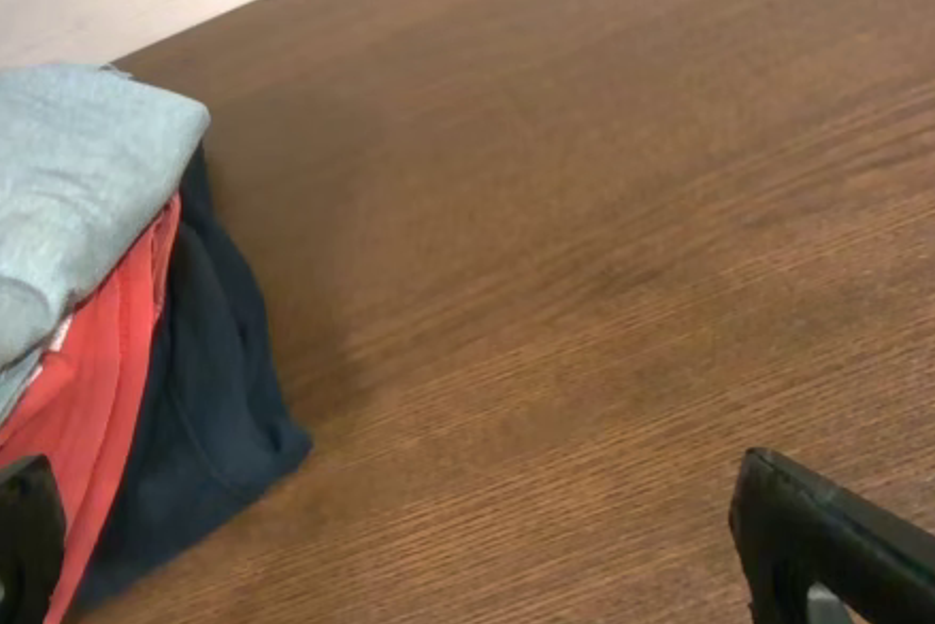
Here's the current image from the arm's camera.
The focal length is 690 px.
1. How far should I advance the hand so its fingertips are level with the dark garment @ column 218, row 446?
approx. 10.6 cm
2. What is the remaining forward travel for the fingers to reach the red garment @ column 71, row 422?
approx. 9.7 cm
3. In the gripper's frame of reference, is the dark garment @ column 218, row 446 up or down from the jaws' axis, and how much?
9.0 cm down
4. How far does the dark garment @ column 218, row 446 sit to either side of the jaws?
6.1 cm left
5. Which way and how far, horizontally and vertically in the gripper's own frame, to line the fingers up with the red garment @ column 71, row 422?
10.3 cm left and 7.2 cm down
